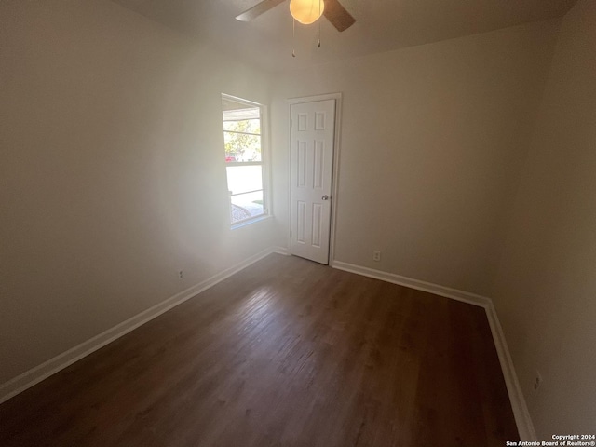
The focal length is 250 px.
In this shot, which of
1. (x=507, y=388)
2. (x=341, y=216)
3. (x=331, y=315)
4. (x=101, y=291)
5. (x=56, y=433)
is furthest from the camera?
(x=341, y=216)

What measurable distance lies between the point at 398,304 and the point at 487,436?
122cm

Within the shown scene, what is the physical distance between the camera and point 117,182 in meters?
1.91

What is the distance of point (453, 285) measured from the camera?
2637 millimetres

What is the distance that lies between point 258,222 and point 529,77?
310cm

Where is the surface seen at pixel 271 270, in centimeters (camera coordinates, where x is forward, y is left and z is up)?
(326, 35, -63)

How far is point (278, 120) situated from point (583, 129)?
9.35ft

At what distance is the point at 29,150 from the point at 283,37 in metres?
2.06

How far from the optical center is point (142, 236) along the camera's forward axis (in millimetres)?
2135

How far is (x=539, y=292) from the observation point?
1495mm

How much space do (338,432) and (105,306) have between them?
192 centimetres

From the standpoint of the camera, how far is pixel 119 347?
1.94 m

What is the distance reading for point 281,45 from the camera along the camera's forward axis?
2355mm

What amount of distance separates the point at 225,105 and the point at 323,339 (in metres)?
2.73

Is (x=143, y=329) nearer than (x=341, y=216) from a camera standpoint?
Yes

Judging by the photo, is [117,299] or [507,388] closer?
[507,388]

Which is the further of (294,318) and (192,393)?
(294,318)

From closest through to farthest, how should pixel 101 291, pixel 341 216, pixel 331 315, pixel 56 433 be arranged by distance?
pixel 56 433 < pixel 101 291 < pixel 331 315 < pixel 341 216

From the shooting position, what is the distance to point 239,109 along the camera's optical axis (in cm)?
312

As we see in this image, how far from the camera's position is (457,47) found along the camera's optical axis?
220 centimetres

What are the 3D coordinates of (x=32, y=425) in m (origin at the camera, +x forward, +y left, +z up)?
(1.38, 1.49, -1.13)

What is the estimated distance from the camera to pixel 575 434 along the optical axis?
1.00m

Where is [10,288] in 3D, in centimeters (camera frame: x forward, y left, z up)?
(149, 175, -39)
